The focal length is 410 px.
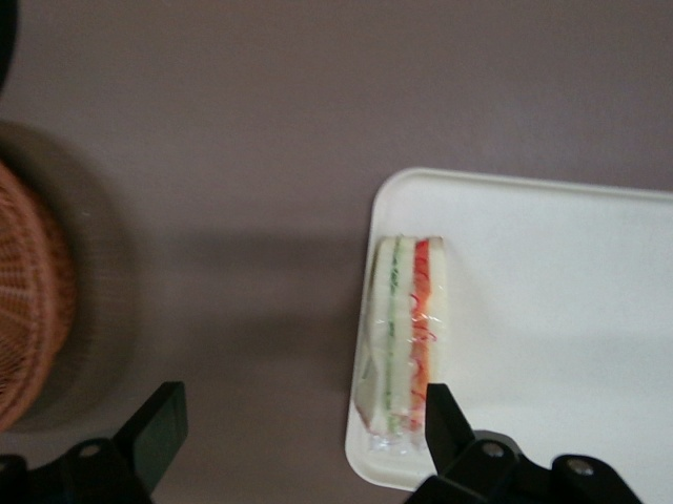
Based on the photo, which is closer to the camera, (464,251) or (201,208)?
(464,251)

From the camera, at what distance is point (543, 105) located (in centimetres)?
30.0

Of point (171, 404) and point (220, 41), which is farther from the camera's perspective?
point (220, 41)

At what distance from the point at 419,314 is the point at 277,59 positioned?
22.6 centimetres

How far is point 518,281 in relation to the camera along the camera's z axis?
0.32 meters

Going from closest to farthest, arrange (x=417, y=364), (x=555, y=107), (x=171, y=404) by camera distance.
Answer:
(x=171, y=404), (x=417, y=364), (x=555, y=107)

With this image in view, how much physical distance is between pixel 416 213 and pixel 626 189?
153mm

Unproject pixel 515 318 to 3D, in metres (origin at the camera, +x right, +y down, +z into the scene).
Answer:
(0.140, 0.049, 0.322)

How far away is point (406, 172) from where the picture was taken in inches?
12.30

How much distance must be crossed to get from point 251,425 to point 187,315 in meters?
0.12

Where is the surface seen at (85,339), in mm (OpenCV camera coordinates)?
(-235, 76, 375)

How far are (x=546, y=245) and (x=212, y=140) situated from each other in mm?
278

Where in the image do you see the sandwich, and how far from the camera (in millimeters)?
[407,334], 269 millimeters

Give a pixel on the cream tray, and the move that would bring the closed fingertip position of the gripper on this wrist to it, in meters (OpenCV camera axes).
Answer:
(567,306), offset (0.190, -0.015, 0.153)

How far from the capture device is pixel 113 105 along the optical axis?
34.3 cm

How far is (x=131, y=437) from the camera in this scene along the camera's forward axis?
0.11 meters

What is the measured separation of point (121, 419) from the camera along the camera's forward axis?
382 mm

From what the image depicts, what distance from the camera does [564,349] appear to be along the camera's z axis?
0.32m

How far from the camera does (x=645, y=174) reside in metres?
0.30
